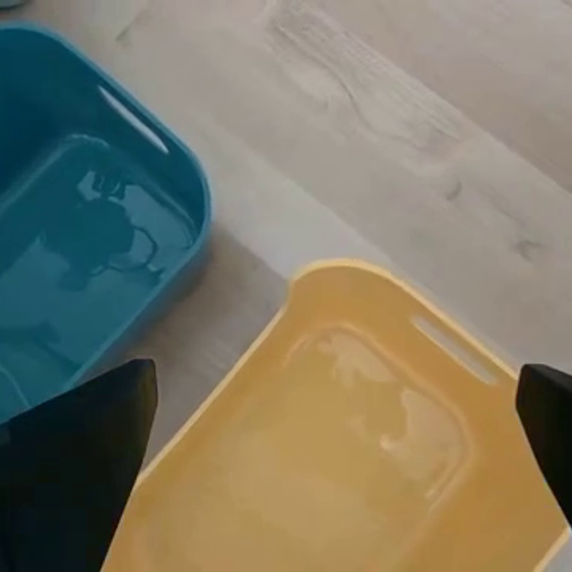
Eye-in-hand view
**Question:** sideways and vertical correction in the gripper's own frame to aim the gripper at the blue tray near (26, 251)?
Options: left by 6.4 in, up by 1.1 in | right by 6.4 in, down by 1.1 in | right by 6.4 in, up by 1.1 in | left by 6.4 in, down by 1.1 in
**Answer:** left by 6.4 in, down by 1.1 in

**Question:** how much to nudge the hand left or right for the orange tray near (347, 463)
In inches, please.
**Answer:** right by 0.7 in

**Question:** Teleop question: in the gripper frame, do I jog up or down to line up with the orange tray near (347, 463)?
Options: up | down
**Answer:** down

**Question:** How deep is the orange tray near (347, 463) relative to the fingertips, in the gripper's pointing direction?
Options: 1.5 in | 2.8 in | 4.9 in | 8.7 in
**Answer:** 4.9 in

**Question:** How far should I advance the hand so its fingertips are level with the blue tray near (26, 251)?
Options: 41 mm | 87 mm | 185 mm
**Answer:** 185 mm

